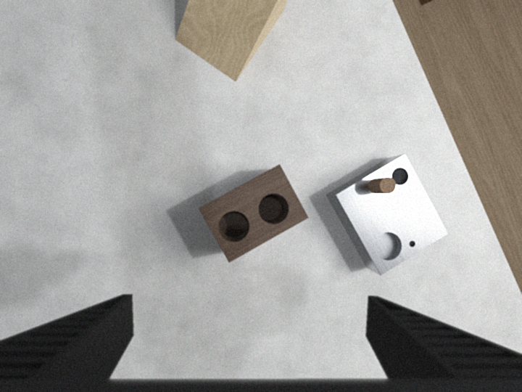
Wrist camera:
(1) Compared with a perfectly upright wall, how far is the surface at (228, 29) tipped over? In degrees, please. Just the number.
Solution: 51
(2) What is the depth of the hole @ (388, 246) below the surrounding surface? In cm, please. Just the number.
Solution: 1.1
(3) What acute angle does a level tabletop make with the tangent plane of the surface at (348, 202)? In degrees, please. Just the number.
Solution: 0
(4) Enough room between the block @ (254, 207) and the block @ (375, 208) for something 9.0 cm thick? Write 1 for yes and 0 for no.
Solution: 0
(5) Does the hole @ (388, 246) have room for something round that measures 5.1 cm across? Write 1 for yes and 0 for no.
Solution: 0
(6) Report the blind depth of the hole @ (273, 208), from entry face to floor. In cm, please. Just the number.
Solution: 5.3
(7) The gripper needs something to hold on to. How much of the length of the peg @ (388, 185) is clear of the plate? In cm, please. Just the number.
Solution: 3.1
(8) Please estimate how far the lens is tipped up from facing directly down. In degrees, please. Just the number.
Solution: 5
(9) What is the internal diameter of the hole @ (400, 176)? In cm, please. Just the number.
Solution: 2.3
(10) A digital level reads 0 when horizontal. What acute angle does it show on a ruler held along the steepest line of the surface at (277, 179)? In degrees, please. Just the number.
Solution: 0
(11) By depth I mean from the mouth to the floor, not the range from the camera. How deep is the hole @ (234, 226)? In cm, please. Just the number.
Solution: 3.9
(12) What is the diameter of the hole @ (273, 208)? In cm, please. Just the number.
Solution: 3.4
